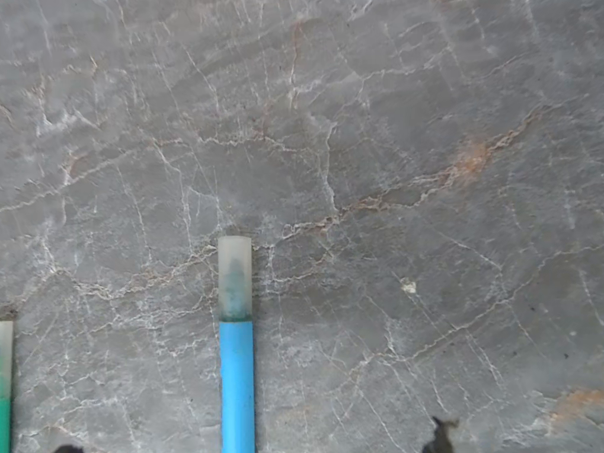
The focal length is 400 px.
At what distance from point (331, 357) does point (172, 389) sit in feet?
0.245

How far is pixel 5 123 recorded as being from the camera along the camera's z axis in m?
0.204

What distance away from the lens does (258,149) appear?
0.638 ft

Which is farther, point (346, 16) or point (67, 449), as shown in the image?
point (346, 16)

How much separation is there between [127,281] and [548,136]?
0.198 meters

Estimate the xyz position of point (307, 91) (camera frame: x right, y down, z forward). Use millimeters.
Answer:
(1, -60, 197)

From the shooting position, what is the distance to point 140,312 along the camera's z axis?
185mm

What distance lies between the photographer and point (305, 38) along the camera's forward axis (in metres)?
0.201

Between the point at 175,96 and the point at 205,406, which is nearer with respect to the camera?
the point at 205,406

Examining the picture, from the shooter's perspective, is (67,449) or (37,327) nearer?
(67,449)

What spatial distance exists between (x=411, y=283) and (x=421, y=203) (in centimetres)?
3.3

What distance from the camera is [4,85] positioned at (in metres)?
0.207

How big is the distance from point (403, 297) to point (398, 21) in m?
0.120

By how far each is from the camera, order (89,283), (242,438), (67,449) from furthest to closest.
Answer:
(89,283), (242,438), (67,449)

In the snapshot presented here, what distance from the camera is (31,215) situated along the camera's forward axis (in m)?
0.196

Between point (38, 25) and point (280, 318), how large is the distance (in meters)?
0.202

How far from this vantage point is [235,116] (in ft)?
0.648

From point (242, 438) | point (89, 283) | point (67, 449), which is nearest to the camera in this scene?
point (67, 449)

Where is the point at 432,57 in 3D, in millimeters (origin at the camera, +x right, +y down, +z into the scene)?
(57, -72, 197)

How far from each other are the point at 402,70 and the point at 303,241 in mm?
86

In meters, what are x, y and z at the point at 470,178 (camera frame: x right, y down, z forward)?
(0.071, -0.019, 0.188)

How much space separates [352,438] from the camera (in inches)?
6.86

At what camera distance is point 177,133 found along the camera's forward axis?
0.649 ft
